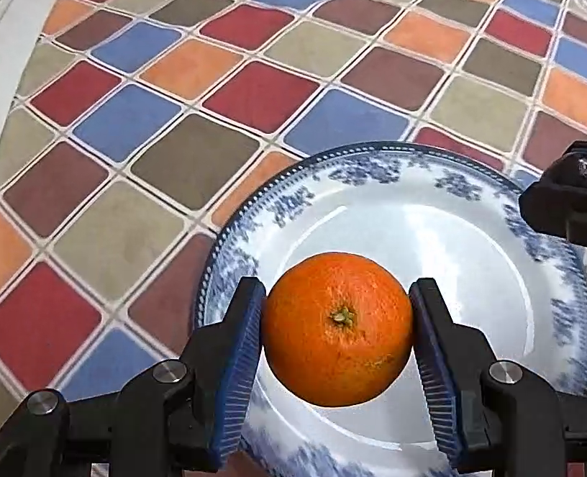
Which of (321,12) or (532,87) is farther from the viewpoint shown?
(321,12)

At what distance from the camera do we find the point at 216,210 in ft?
0.891

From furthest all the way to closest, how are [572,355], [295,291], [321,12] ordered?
[321,12]
[572,355]
[295,291]

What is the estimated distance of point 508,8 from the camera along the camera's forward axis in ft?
1.315

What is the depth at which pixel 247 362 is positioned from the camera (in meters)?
0.095

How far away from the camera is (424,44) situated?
0.357 m

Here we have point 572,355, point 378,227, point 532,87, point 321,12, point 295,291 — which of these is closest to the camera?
point 295,291

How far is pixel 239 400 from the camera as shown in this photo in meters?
0.085

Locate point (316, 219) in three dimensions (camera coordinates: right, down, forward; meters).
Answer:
(0.013, -0.011, 0.258)

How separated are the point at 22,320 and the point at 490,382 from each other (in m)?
0.259

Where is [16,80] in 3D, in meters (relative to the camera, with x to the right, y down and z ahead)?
(-0.280, -0.144, 0.356)

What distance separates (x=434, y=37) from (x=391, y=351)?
14.11 inches

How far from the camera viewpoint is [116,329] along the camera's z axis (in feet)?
0.760

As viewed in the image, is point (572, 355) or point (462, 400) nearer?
point (462, 400)

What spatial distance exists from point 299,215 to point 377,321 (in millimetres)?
165

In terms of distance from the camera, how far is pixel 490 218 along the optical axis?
25.2 cm

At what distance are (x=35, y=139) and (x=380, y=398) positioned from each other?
31.4 centimetres

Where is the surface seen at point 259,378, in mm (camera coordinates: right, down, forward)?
(-17, 69, 208)

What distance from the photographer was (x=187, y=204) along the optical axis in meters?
0.275

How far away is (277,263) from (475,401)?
178 millimetres

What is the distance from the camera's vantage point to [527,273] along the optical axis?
0.764ft

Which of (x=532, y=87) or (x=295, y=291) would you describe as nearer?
(x=295, y=291)

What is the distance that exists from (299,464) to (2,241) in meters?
0.239
